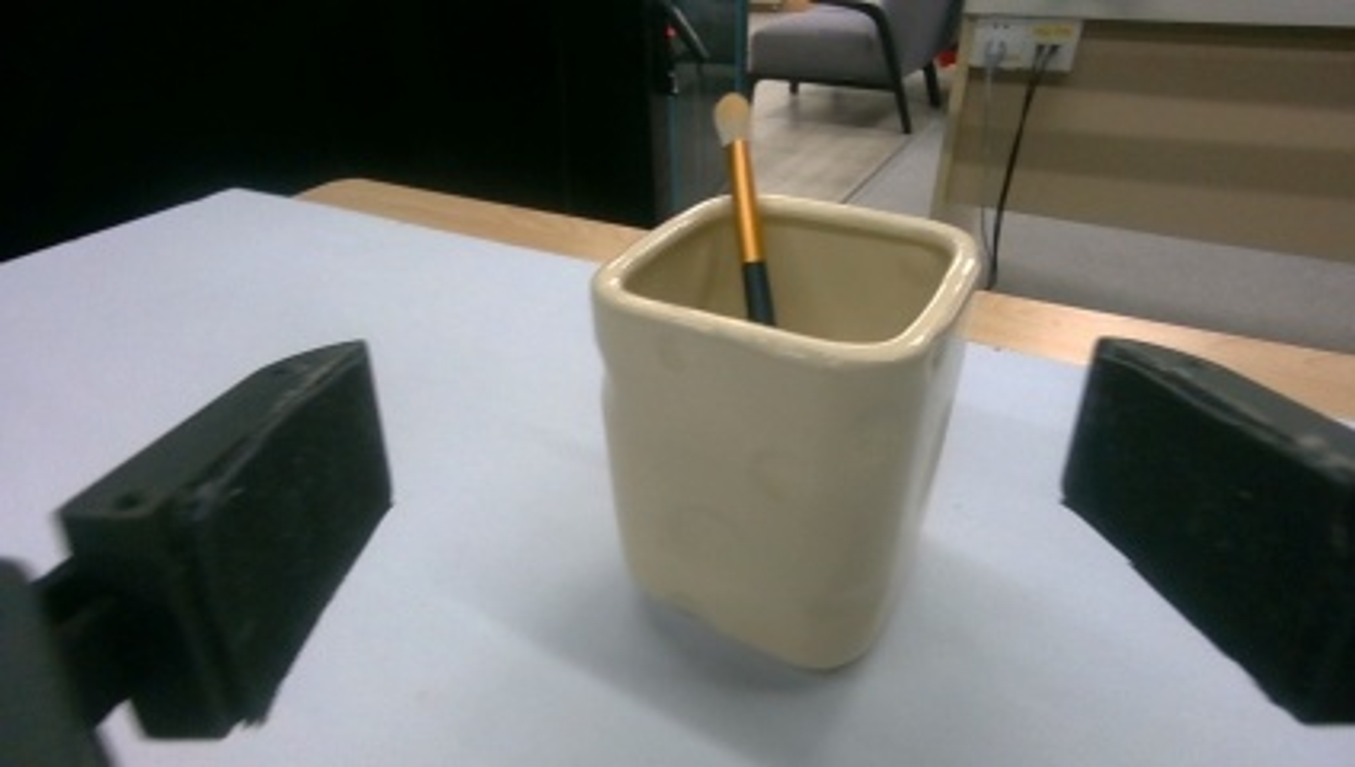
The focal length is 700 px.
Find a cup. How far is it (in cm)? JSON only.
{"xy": [784, 433], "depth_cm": 14.8}
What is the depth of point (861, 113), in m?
3.349
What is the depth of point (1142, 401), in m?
0.079
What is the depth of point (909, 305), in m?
0.197
